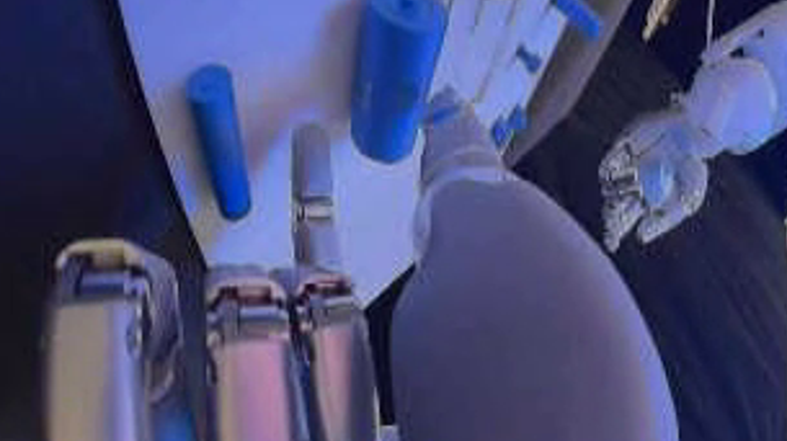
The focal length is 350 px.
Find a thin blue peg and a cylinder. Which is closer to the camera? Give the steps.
Thin blue peg: pixel (220, 137), depth ≈ 10.0 cm
Cylinder: pixel (393, 70), depth ≈ 12.4 cm
Comparison: 10.0 < 12.4
Answer: thin blue peg
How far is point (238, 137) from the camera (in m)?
0.11
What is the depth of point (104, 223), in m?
0.10
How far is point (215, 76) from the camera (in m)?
0.09
